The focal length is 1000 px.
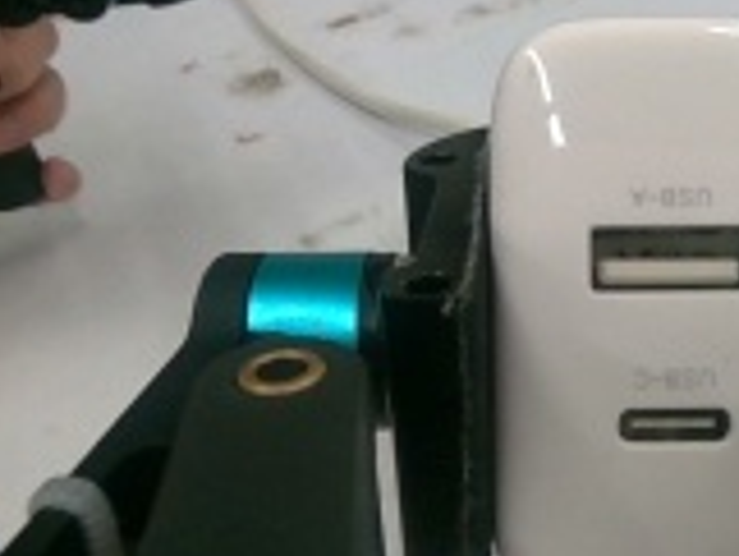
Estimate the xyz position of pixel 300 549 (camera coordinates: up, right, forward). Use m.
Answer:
(-0.016, -0.004, 0.061)

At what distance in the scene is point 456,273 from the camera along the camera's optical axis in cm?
8.7

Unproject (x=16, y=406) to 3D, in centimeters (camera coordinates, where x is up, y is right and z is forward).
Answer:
(-3.9, -10.5, 33.1)

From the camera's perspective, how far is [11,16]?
278mm

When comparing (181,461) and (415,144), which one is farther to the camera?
(415,144)

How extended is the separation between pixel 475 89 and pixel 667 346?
1.132ft

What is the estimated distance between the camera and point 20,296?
0.381 m

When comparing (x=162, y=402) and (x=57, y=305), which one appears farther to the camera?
(x=57, y=305)

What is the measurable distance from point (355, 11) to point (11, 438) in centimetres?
29.7

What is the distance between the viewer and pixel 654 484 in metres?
0.093

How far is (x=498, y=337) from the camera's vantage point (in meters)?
0.097

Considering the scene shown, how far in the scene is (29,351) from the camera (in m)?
0.352

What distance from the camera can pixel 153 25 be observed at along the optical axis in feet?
1.884

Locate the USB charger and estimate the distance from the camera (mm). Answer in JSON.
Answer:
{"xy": [672, 328], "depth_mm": 92}

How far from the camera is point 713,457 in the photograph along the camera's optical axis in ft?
0.300

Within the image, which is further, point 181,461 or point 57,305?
point 57,305

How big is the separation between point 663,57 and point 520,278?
1.01 inches

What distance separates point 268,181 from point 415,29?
0.137 m
